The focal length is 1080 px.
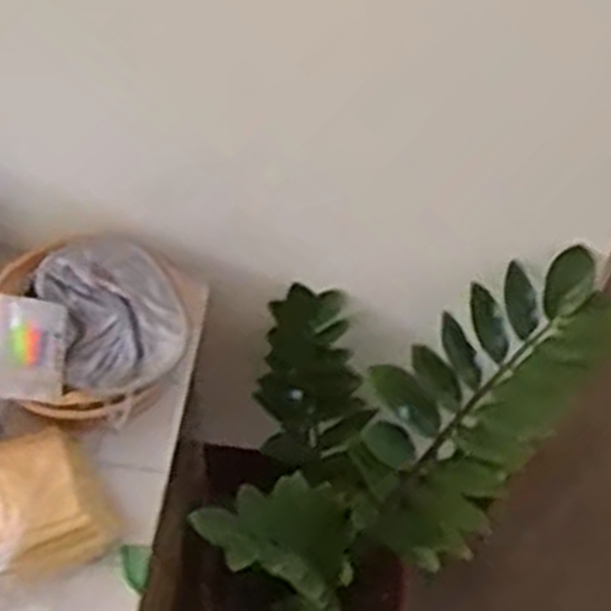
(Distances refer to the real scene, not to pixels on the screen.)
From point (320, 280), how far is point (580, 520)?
0.80 m

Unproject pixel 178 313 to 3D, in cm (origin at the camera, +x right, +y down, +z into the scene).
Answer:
(-12.2, 0.8, 103.9)

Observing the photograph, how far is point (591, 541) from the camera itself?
5.526ft

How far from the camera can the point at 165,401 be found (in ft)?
3.53

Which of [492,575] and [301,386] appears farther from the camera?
[492,575]

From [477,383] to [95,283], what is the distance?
15.82 inches

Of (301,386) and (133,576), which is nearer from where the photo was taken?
(133,576)

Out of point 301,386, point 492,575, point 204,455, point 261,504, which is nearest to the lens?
point 261,504

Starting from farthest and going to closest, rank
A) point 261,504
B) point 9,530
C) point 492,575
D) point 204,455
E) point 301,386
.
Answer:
1. point 492,575
2. point 204,455
3. point 301,386
4. point 261,504
5. point 9,530

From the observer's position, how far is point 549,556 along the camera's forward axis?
65.01 inches

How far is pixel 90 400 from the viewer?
39.50 inches

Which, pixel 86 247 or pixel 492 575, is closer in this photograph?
pixel 86 247

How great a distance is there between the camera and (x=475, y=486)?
3.674ft

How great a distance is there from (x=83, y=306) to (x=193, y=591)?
0.50 m

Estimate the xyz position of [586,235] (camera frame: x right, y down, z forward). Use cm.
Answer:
(25.8, -6.4, 98.9)

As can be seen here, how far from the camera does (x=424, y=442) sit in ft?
3.81

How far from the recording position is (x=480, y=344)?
109.0 cm

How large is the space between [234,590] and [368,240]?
21.53 inches

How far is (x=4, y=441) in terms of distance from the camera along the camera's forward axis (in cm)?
101.6

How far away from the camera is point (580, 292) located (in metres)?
1.01

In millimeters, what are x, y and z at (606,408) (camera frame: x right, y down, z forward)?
(501, 172, 1781)

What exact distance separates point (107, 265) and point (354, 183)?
0.26 m

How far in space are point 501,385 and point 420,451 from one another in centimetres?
12.2
